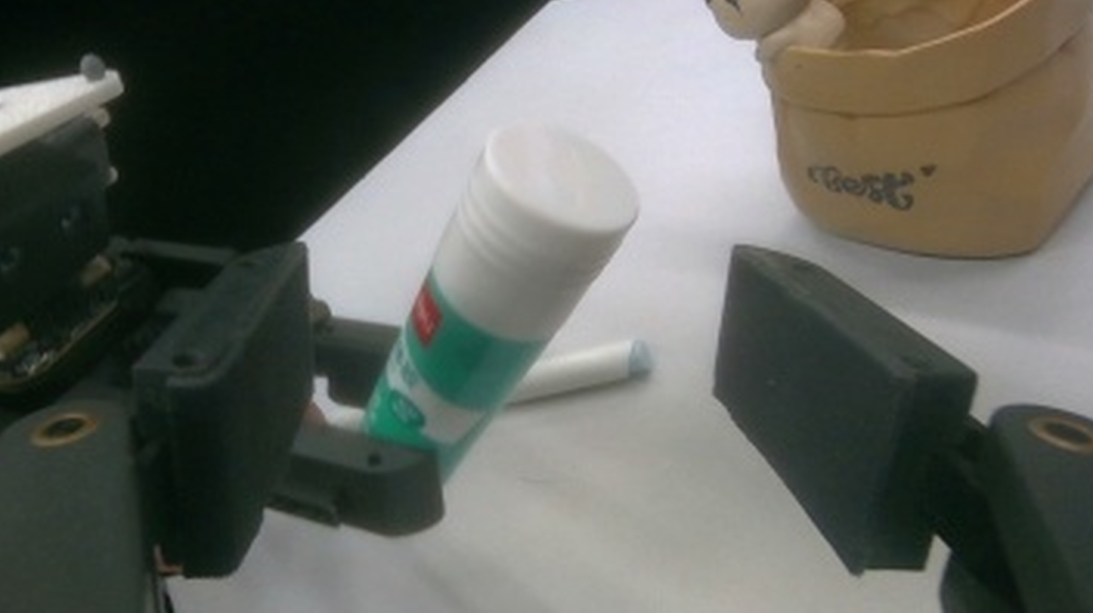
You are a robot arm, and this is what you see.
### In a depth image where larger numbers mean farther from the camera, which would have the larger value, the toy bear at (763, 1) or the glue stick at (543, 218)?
The toy bear.

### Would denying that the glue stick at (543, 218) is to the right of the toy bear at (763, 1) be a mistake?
No.

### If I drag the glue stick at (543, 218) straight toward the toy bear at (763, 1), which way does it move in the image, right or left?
Right.

